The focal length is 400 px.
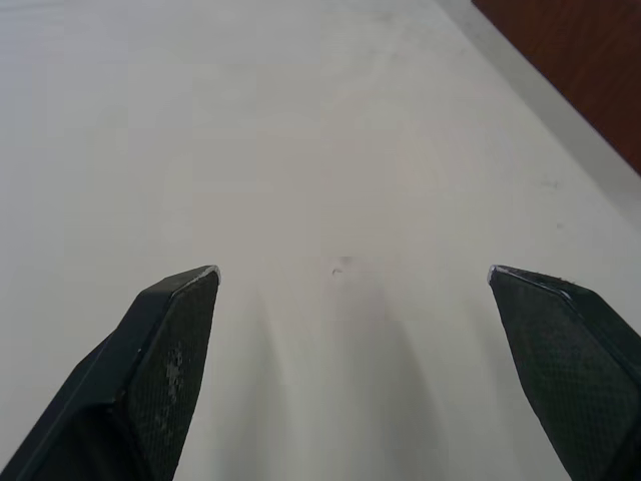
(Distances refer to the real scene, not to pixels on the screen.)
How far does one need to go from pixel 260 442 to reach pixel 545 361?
0.080 m

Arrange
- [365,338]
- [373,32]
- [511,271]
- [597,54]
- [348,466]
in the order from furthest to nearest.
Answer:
[373,32] > [597,54] > [365,338] > [348,466] > [511,271]

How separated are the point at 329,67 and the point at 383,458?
183mm

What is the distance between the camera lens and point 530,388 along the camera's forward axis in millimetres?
82

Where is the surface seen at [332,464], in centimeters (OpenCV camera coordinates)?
(0.4, 6.3, 11.1)

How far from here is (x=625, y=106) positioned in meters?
0.169

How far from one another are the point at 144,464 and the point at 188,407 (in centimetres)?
1.8

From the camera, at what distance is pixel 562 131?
0.183 metres

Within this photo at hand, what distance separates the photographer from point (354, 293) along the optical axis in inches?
5.51

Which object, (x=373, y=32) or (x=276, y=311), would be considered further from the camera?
(x=373, y=32)

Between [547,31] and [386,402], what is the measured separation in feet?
0.645

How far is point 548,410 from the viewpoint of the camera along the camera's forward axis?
76 mm

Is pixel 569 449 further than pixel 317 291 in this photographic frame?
No

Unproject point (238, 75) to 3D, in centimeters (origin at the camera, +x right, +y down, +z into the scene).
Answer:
(-4.2, -8.6, 20.8)

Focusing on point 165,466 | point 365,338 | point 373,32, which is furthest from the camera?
point 373,32

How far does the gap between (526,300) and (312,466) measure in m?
0.074

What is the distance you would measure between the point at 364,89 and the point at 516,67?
8.5cm

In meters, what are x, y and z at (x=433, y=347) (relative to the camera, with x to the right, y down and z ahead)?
(0.037, 0.035, 0.129)

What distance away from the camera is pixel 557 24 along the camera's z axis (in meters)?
0.191

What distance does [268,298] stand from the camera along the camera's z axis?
140mm

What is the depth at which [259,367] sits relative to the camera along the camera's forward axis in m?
0.126

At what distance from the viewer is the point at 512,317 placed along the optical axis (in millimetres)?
87

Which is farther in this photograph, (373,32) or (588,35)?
(373,32)
